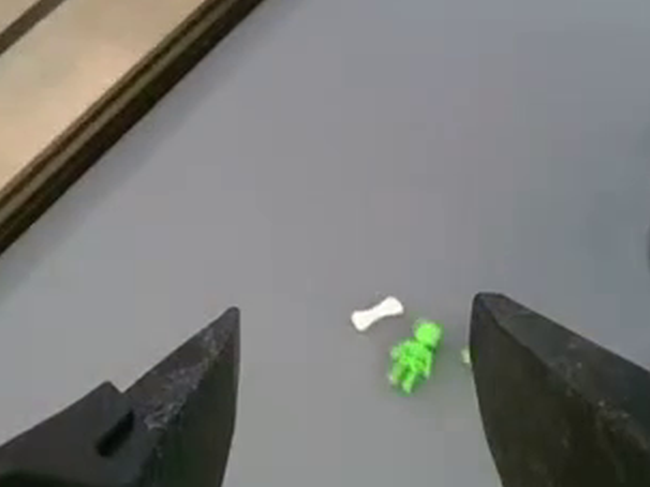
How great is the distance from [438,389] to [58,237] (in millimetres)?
230

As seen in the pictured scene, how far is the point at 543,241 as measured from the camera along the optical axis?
364 millimetres

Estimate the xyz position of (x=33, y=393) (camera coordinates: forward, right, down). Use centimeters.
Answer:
(35.1, -15.0, 7.7)

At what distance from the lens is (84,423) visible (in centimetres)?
6.6

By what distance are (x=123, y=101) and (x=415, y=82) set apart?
7.18 inches

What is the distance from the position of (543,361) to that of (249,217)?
31.5 cm

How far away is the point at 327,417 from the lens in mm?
330

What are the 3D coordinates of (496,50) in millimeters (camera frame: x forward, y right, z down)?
(430, 105, -119)

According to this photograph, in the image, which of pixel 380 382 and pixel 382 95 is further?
pixel 382 95

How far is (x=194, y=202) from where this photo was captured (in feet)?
1.308

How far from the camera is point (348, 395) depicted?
0.334 meters

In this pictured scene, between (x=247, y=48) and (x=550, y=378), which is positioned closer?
(x=550, y=378)

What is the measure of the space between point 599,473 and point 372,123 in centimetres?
35.3

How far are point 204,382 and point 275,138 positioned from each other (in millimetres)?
346

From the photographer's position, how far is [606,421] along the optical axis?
2.77 inches

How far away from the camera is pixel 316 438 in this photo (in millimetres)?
326

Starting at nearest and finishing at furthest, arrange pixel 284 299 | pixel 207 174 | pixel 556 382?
pixel 556 382, pixel 284 299, pixel 207 174

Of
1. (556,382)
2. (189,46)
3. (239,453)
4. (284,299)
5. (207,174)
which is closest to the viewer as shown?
(556,382)

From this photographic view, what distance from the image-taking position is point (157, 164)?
0.417 meters

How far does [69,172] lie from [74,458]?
383 mm

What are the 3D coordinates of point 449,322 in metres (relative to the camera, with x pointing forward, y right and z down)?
(0.347, 0.060, 0.038)

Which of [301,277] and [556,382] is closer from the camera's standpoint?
[556,382]

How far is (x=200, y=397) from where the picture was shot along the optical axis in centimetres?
7.7
